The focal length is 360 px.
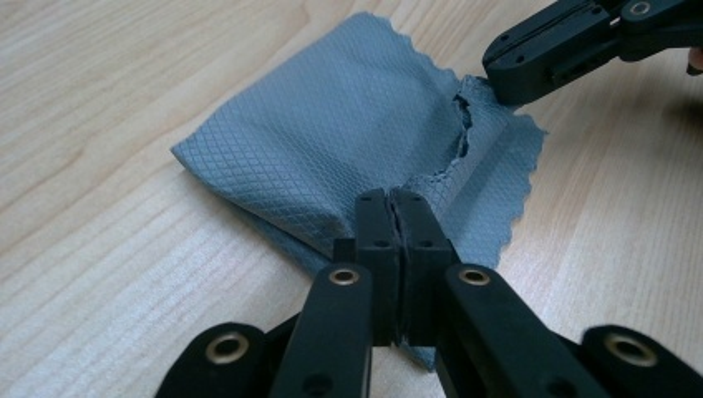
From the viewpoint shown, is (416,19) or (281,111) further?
(416,19)

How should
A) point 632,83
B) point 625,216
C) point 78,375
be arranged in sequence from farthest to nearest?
point 632,83, point 625,216, point 78,375

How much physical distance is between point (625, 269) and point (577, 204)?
1.21 inches

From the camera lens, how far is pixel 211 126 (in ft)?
0.363

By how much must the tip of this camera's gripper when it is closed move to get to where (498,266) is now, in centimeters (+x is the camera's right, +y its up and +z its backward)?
(4.2, -1.8, -1.5)

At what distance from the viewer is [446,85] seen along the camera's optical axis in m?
0.172

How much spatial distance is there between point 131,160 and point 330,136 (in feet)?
0.257

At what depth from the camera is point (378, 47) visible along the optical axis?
17.3cm

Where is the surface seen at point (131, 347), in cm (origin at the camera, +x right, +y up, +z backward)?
(-6.6, -4.5, -10.8)

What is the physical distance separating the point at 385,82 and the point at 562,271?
10.8cm

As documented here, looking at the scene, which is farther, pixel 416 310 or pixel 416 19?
pixel 416 19

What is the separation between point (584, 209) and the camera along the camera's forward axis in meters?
0.154

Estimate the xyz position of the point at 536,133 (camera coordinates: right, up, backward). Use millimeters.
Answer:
(87, 30, -167)

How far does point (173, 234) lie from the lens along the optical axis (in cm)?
12.7

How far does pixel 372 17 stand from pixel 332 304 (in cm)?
16.1

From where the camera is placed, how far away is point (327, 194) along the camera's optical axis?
0.109 meters

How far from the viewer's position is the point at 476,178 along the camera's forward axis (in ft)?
0.473

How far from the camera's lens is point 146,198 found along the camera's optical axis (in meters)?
0.132

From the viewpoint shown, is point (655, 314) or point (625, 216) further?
point (625, 216)

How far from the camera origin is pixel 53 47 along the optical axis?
0.161m

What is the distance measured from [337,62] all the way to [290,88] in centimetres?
3.2

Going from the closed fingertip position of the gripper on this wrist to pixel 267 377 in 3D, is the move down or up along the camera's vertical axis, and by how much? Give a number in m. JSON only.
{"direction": "down", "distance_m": 0.023}

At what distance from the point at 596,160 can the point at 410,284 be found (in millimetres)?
144

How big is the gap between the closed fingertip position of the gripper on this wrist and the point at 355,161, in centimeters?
2.9

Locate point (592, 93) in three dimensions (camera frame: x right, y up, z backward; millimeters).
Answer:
(132, 57, -193)

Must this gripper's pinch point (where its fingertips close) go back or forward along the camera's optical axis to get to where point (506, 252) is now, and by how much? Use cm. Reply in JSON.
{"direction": "forward", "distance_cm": 2.1}

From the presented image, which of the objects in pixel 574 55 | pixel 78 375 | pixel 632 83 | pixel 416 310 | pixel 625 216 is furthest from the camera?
pixel 632 83
